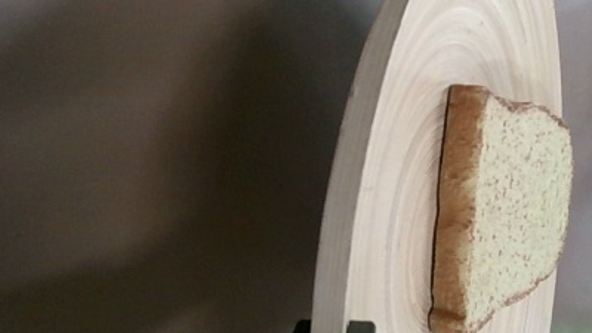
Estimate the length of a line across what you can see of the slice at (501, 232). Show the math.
True span ≈ 10.3 cm
Edge pixels: (495, 312), (511, 103)
Span in the image = sqrt((511 - 495)^2 + (312 - 103)^2) = 210 px
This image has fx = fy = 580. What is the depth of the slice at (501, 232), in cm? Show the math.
Depth = focal length * true span / span in the image = 580 * 10.3 / 210 = 28.4 cm
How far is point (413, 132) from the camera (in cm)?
22.4
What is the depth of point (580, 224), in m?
0.787
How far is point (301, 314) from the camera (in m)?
0.288
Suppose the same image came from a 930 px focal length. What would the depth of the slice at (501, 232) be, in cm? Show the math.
Depth = focal length * true span / span in the image = 930 * 10.3 / 210 = 45.6 cm
